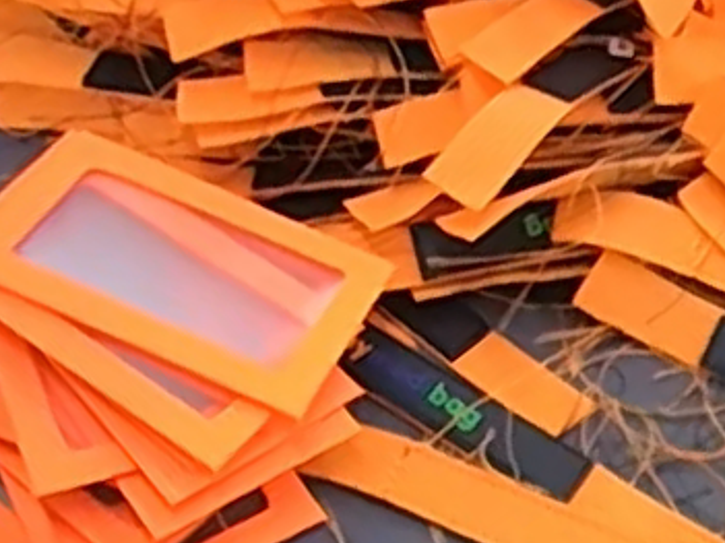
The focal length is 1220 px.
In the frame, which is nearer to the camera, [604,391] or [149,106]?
[604,391]

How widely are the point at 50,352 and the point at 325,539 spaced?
0.291ft

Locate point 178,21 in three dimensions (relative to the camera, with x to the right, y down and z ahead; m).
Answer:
(-0.056, -0.076, 0.391)

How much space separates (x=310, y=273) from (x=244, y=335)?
31mm

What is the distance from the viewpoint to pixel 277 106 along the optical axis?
1.247ft

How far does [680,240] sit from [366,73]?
4.29 inches

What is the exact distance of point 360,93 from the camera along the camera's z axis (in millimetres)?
380

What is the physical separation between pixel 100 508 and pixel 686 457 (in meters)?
0.168

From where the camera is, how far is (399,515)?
335 mm

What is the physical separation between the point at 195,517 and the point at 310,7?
15.7 centimetres

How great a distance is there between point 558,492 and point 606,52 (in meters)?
0.140

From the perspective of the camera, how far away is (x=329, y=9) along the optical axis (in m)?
0.374

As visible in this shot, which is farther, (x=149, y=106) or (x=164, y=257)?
(x=149, y=106)

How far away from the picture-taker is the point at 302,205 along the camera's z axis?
0.397 meters

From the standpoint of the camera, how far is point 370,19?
0.378 meters

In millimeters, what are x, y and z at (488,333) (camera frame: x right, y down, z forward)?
(39, 19, 377)

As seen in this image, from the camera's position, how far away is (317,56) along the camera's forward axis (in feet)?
1.252

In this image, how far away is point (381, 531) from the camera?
1.090ft

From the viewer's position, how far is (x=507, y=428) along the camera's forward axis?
34.8cm

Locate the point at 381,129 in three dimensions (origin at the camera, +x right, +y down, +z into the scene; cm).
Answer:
(0.6, -4.3, 37.9)
